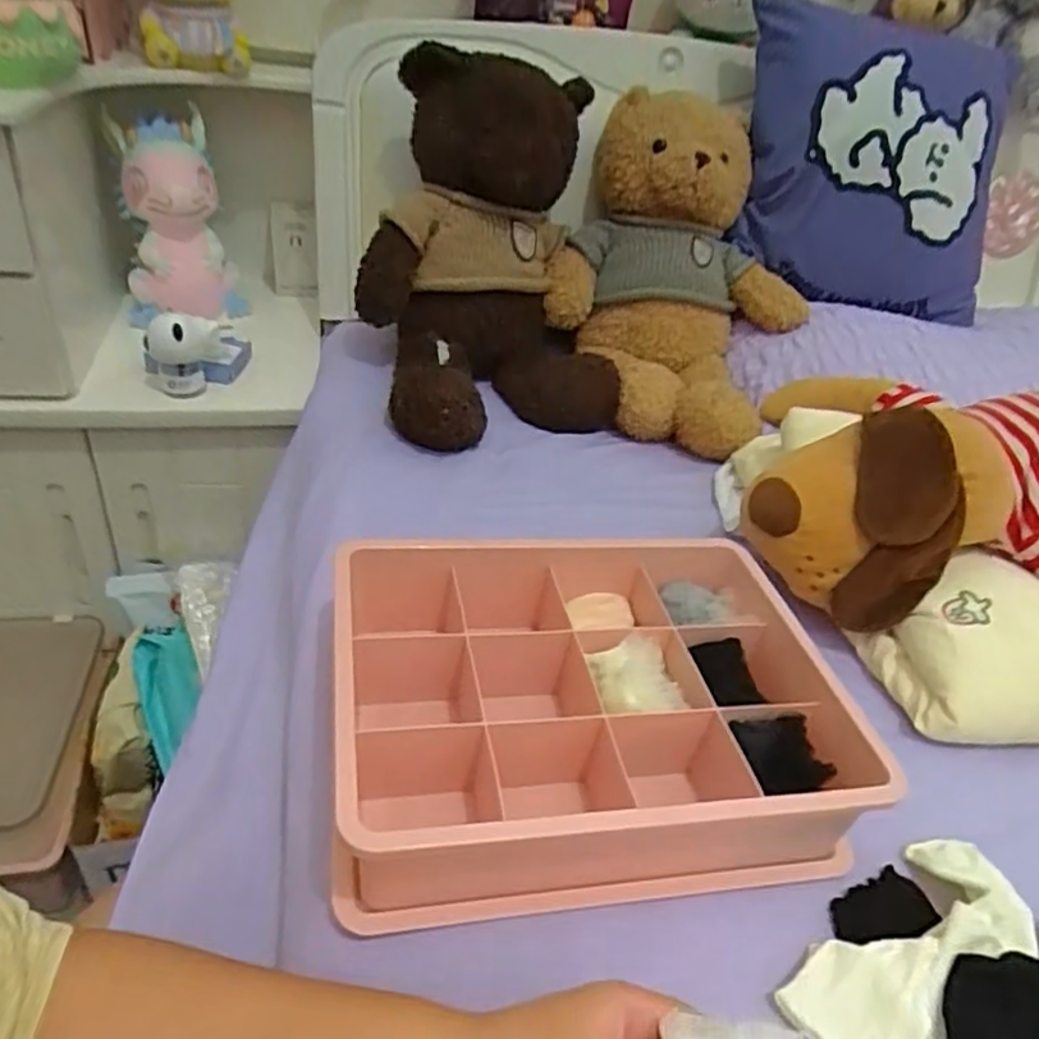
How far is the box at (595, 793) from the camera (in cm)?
47.0
